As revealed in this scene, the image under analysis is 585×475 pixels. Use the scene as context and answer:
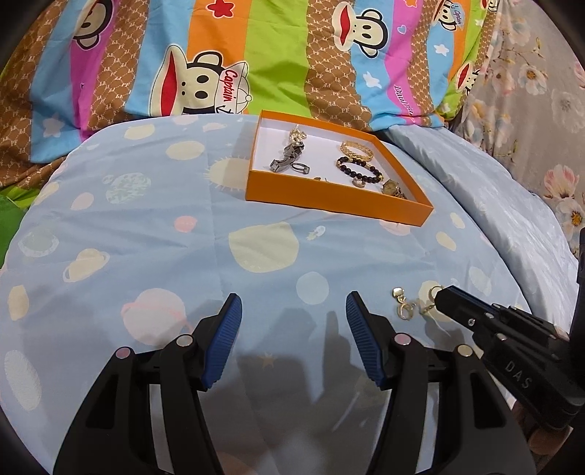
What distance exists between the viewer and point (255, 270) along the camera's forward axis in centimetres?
15.3

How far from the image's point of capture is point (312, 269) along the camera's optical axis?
164 millimetres

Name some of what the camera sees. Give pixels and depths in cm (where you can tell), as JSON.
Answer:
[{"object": "floral cloth", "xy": [541, 91]}, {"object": "orange box", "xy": [329, 197], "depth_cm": 20.2}, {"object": "blue planet-print bedspread", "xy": [146, 227], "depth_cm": 15.4}, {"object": "striped cartoon-monkey blanket", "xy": [219, 54], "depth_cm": 33.3}]

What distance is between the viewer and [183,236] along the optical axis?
158mm

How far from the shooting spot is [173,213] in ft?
0.56

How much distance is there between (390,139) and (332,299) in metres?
0.48

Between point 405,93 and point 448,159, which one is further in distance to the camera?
point 405,93

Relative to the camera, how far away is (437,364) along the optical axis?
0.06 metres

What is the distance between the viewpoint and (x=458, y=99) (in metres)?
0.67

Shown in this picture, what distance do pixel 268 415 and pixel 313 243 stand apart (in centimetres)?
13.1

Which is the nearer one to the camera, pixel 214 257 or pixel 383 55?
pixel 214 257

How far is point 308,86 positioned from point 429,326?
51.7 centimetres

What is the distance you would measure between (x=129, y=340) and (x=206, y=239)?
0.09 meters

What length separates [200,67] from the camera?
322 mm

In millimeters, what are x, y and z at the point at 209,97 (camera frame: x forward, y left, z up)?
(354, 161, 273)

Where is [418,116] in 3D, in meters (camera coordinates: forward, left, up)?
(0.566, -0.409, 0.394)

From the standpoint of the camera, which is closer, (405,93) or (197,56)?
(197,56)

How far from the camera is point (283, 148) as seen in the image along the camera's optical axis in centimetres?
29.0
